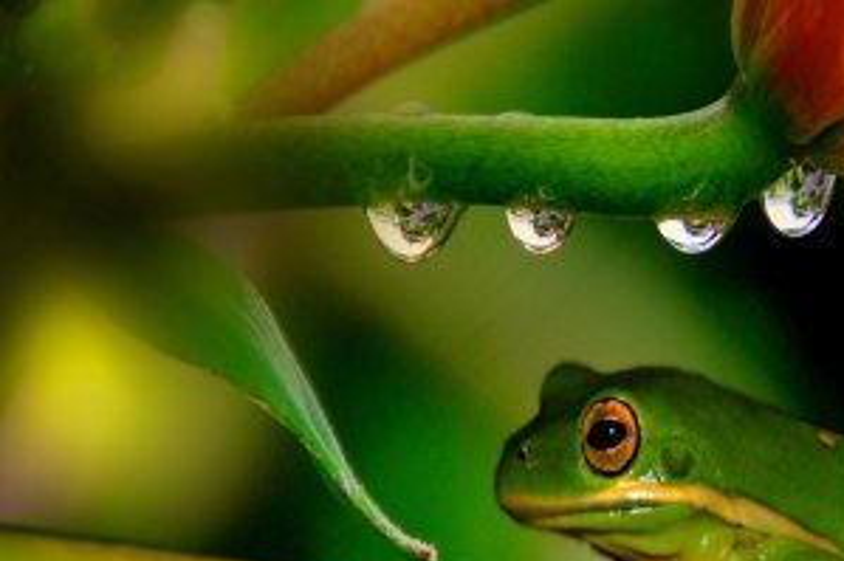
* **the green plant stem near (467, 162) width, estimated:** 0.6 cm
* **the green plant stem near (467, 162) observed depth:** 21.2 cm
